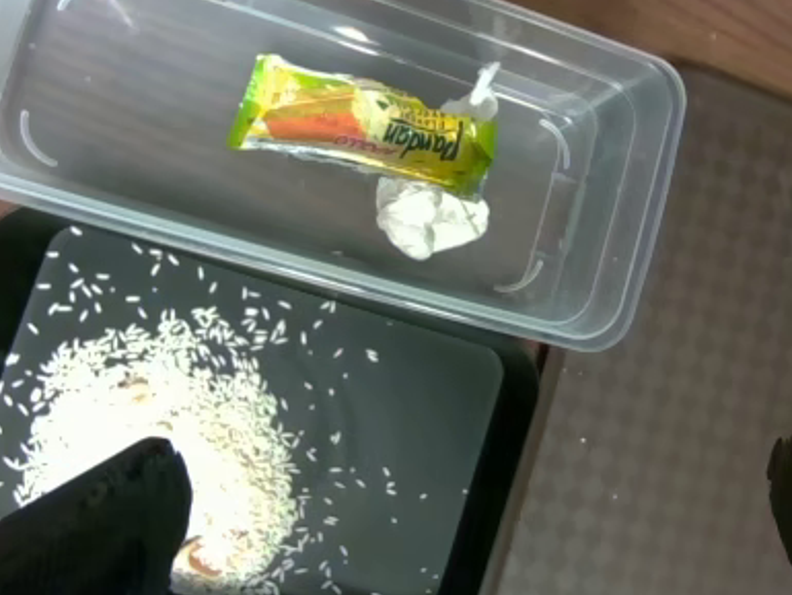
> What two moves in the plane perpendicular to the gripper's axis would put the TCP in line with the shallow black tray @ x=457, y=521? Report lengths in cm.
Left: 0.9 cm, then down: 23.5 cm
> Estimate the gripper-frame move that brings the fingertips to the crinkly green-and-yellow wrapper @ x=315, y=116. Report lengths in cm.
Left: 7.9 cm, then down: 2.3 cm, then forward: 25.8 cm
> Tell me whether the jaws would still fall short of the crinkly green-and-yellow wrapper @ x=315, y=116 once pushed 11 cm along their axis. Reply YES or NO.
YES
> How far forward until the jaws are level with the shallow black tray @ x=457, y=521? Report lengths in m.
~0.193 m
